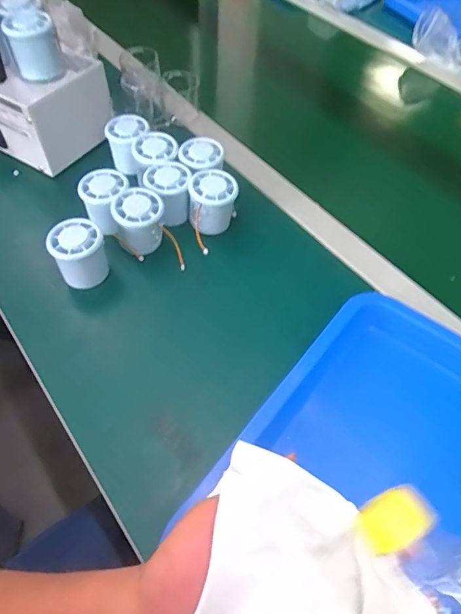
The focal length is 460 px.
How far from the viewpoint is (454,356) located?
1.558 feet

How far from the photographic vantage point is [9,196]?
2.096 ft

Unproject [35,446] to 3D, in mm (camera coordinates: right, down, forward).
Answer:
(-498, 358, 1180)

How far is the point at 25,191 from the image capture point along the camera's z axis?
25.38 inches

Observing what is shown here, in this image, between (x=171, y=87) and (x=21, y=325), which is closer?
(x=21, y=325)

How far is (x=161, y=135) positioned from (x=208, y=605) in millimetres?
512

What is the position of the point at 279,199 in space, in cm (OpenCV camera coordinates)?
(6.7, -14.7, 63.1)

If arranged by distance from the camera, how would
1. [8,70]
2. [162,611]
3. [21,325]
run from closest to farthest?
1. [162,611]
2. [21,325]
3. [8,70]

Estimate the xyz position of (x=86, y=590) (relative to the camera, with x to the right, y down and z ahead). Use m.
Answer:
(-0.090, 0.178, 0.289)

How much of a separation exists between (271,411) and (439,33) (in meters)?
0.769

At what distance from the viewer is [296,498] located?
0.948 feet

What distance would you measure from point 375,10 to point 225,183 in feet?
2.307

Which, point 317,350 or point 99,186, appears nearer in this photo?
point 317,350

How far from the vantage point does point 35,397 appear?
1143 millimetres

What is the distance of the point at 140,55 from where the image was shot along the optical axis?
75.7 centimetres

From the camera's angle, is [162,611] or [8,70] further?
[8,70]

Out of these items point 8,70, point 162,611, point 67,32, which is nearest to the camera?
point 162,611

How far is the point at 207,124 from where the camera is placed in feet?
2.375

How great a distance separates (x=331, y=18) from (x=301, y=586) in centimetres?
103.6

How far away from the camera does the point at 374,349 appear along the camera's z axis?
0.466 m

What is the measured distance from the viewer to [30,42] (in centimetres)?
54.8

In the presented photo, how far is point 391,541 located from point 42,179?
0.615 meters

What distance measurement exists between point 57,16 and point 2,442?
0.950 metres
